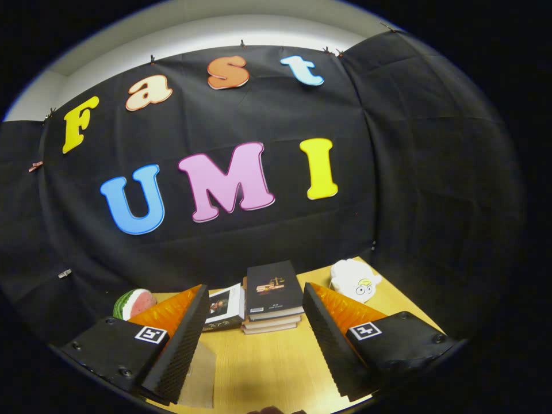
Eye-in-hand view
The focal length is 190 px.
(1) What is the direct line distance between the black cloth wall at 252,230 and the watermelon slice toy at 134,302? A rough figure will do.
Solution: about 0.63 m
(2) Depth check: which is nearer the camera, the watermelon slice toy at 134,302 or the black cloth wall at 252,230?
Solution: the watermelon slice toy
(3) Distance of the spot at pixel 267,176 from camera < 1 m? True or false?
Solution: true
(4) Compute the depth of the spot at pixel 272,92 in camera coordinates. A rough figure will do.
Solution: about 0.78 m
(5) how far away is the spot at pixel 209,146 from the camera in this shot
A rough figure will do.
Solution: about 0.75 m
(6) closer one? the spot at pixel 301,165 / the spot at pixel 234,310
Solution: the spot at pixel 234,310
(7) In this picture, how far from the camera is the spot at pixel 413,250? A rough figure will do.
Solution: about 0.84 m
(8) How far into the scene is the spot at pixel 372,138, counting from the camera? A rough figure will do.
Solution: about 0.93 m
